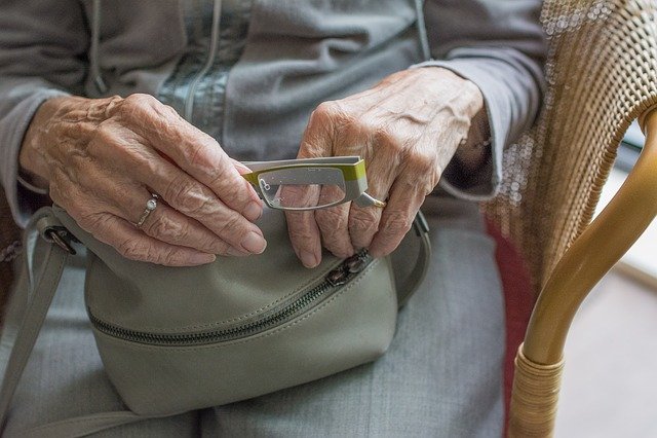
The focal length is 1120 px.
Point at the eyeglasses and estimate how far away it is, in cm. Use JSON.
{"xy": [311, 182], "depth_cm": 68.5}
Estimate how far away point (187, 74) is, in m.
0.858
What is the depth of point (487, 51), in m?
0.849
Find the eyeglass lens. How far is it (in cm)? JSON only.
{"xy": [303, 187], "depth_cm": 70.8}
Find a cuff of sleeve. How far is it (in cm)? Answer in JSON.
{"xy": [496, 125], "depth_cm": 80.2}
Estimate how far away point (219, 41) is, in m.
0.851
